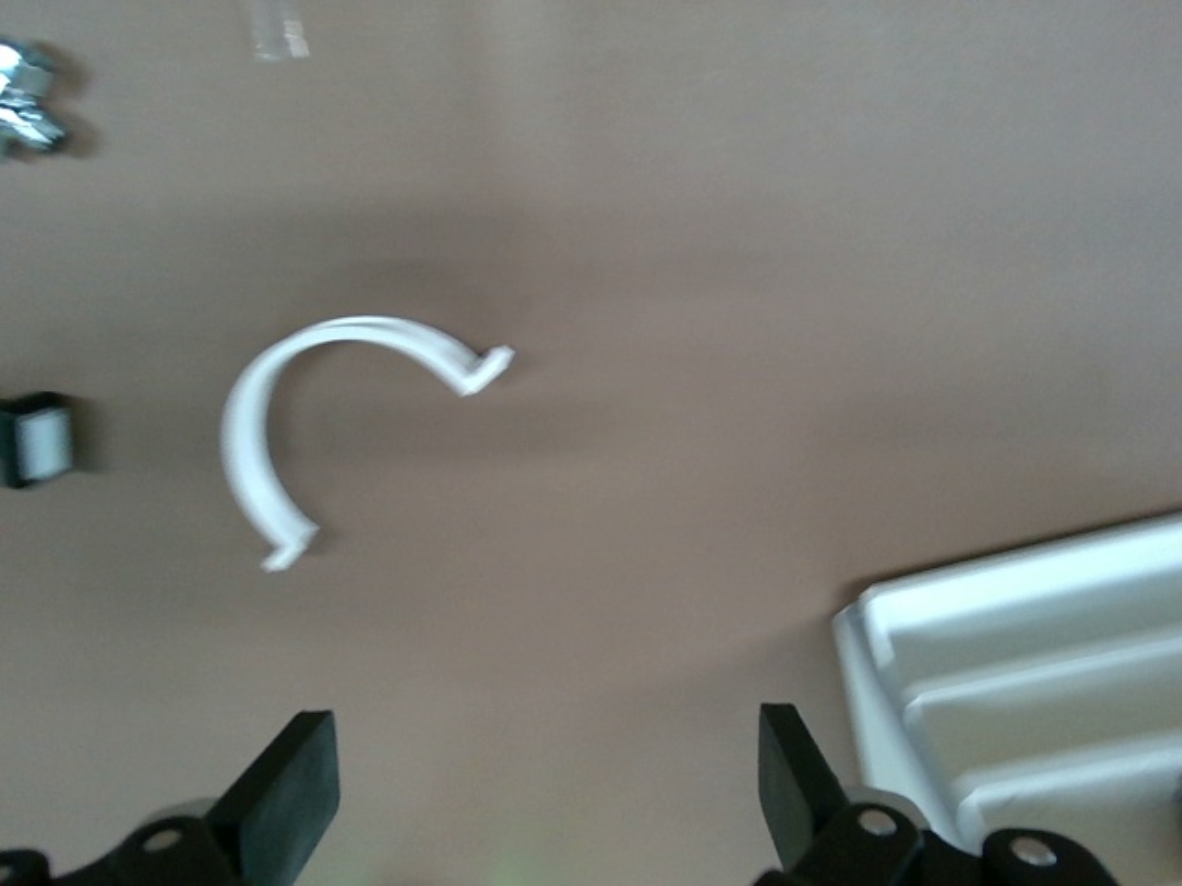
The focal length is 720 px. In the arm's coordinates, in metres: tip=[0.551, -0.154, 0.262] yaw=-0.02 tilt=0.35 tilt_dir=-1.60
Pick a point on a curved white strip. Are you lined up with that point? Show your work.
Curved white strip: pixel (462, 370)
Going straight down, the gripper lands at: (578, 358)
Error right in the image ≈ -0.064 m
Error up in the image ≈ -0.001 m
Image right, in the arm's axes = (cos(yaw), sin(yaw)) = (cos(-0.02), sin(-0.02)) = (1.000, -0.020)
Image up, in the arm's axes = (-sin(yaw), cos(yaw)) = (0.020, 1.000)
Move = error right × image right + error up × image up = -0.064 × (1.000, -0.020) + (-0.001) × (0.020, 1.000) = (-0.064, 0.000) m
New position = tip + move = (0.551, -0.154) + (-0.064, 0.000) = (0.487, -0.154) m
Distance to move = √((-0.064)² + 0.000²) = 0.064 m
Lined up (within 0.02 m)? 0.064 ≥ 0.02, so no
